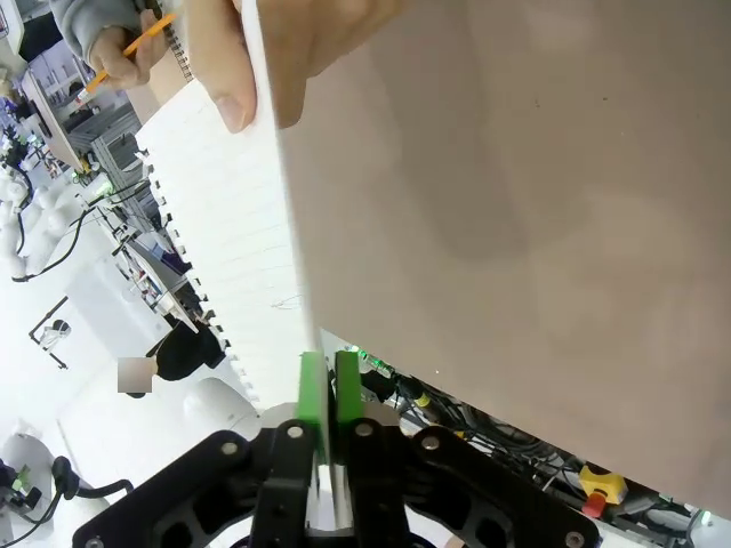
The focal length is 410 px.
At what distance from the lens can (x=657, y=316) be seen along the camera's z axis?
0.698ft

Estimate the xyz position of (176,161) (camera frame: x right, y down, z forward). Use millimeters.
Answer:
(-84, -55, 166)

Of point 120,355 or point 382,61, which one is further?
point 120,355

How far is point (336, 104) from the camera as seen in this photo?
27.9 centimetres

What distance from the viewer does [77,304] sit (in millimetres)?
1955

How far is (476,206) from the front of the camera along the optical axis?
0.856 ft

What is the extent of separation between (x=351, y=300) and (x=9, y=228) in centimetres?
206.6

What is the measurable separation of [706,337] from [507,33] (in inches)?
8.23

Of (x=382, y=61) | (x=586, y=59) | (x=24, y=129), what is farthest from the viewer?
(x=24, y=129)

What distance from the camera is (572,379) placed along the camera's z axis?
31.1 cm

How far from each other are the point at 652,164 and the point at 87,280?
2.467 meters

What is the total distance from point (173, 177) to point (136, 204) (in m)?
2.060

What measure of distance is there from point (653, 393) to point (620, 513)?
55.3 centimetres

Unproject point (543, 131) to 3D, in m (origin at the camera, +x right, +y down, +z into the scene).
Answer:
(0.092, -0.079, 0.193)

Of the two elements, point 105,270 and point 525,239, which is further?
point 105,270

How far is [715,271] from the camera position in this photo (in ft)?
0.542

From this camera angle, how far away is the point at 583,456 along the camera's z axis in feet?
1.242

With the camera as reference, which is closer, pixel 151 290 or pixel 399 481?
pixel 399 481

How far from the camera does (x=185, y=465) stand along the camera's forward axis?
3.52 inches

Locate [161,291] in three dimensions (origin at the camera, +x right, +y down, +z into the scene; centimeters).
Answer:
(-115.9, 4.0, 215.9)

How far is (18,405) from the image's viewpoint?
185.5cm

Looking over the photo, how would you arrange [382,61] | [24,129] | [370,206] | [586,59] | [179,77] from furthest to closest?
[24,129] > [179,77] > [370,206] > [382,61] > [586,59]

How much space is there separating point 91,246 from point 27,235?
410 mm
